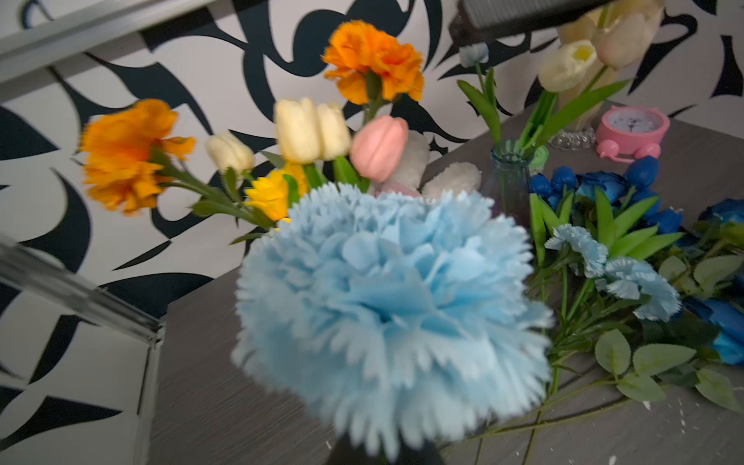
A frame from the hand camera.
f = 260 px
Does the peach tulip located at x=378, y=144 stretch wider than 0.073 m? (Y/N)
N
What's the camera's distance to the peach tulip located at x=378, y=144 in m?
0.173 m
